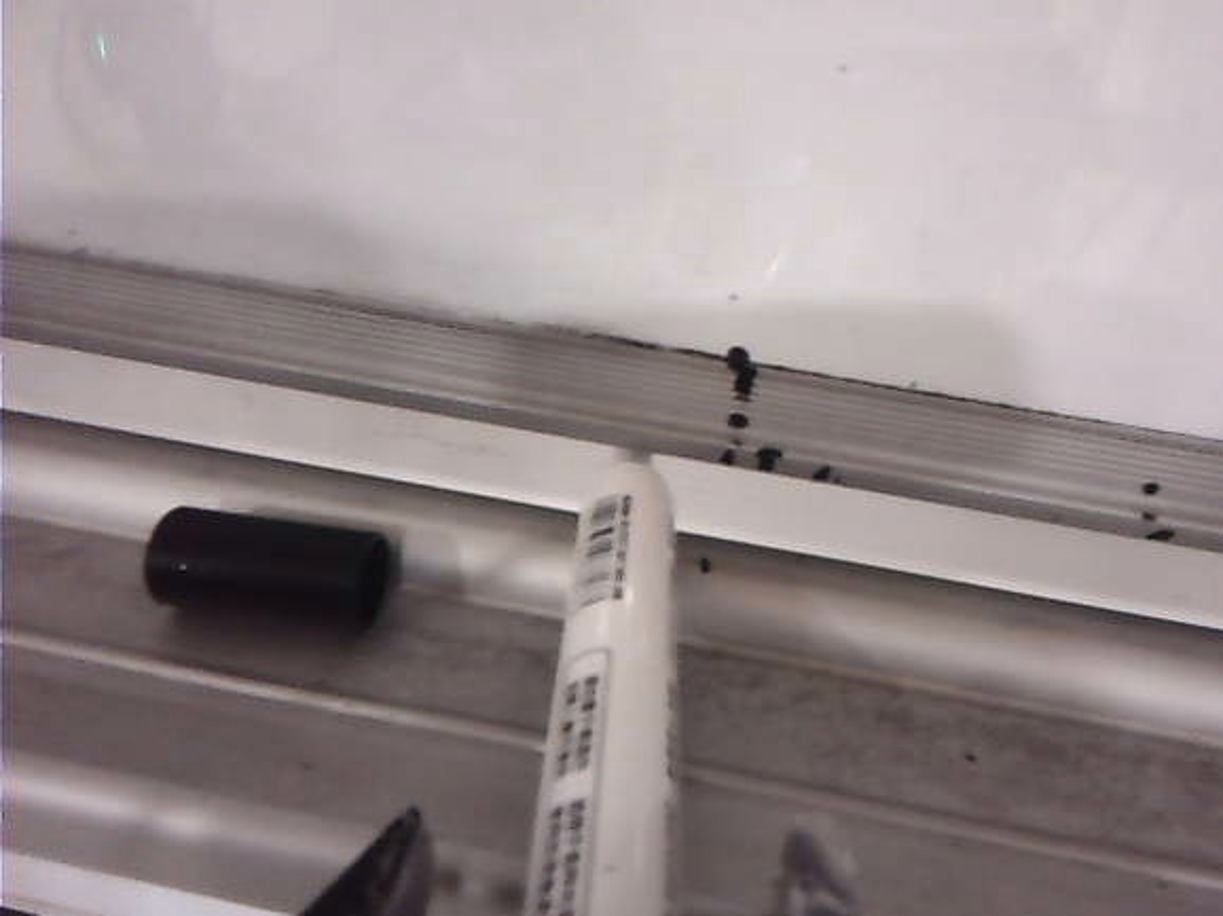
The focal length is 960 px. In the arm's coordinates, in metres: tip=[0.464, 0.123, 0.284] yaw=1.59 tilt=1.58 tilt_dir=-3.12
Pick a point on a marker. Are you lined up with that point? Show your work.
Marker: at (601, 749)
Going straight down, the gripper lands at: (599, 845)
Gap right in the image ~ -0.001 m
Gap up in the image ~ 0.010 m
Image right, in the arm's axes = (cos(yaw), sin(yaw)) = (cos(1.59), sin(1.59)) = (-0.019, 1.000)
Image up, in the arm's axes = (-sin(yaw), cos(yaw)) = (-1.000, -0.019)
Move = gap right * image right + gap up * image up = -0.001 * (-0.019, 1.000) + 0.010 * (-1.000, -0.019) = (-0.010, -0.001) m
Target = tip + move = (0.464, 0.123) + (-0.010, -0.001) = (0.454, 0.122) m
Distance to move = sqrt((-0.010)**2 + (-0.001)**2) = 0.010 m
Lined up (within 0.02 m)? 0.010 < 0.02, so yes
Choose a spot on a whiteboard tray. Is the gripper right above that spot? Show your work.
Whiteboard tray: at (1016, 684)
Going straight down, the gripper lands at: (599, 845)
Gap right in the image ~ 0.059 m
Gap up in the image ~ 0.049 m
Image right, in the arm's axes = (cos(yaw), sin(yaw)) = (cos(1.59), sin(1.59)) = (-0.019, 1.000)
Image up, in the arm's axes = (-sin(yaw), cos(yaw)) = (-1.000, -0.019)
Move = gap right * image right + gap up * image up = 0.059 * (-0.019, 1.000) + 0.049 * (-1.000, -0.019) = (-0.050, 0.058) m
Target = tip + move = (0.464, 0.123) + (-0.050, 0.058) = (0.414, 0.181) m
Distance to move = sqrt((-0.050)**2 + 0.058**2) = 0.077 m
Lined up (within 0.02 m)? 0.077 >= 0.02, so no
